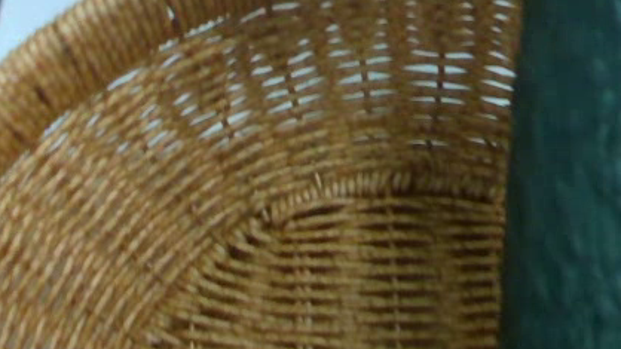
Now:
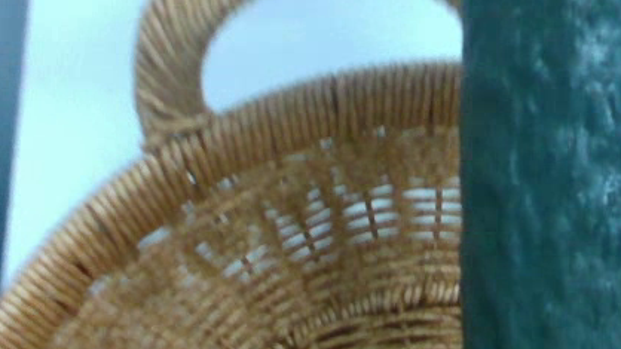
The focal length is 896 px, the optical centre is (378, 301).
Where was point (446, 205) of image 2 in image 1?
[448, 85]
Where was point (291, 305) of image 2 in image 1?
[272, 178]
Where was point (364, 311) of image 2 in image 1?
[349, 192]
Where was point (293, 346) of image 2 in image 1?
[268, 222]
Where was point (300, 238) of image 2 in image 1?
[288, 106]
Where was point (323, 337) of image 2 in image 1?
[301, 215]
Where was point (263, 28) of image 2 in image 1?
out of view
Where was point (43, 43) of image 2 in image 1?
out of view
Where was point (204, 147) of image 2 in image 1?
out of view
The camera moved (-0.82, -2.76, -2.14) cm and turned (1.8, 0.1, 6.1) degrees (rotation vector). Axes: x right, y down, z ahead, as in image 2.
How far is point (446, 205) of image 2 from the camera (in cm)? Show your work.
In image 1: (448, 85)
Lens distortion: small
Corrected for the turn = (448, 85) rotated by (-1.8, -0.1, -6.1) degrees = (424, 108)
Parallax in y = 108 - 205 = -97 px
Pixels from centre = 108 - 301 = -193 px
Depth = (focal length * move down - pixels from centre * move ahead) / parallax = (896 * (-2.76) - (-193) * (-2.14)) / (-97) = (-2472.96 - 413.02) / (-97) = -2885.98 / (-97) = 29.8 cm
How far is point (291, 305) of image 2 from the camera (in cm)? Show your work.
In image 1: (272, 178)
Lens distortion: small
Corrected for the turn = (272, 178) rotated by (-1.8, -0.1, -6.1) degrees = (260, 218)
Parallax in y = 218 - 305 = -87 px
Pixels from centre = 218 - 301 = -83 px
Depth = (focal length * move down - pixels from centre * move ahead) / parallax = (896 * (-2.76) - (-83) * (-2.14)) / (-87) = (-2472.96 - 177.62) / (-87) = -2650.58 / (-87) = 30.5 cm
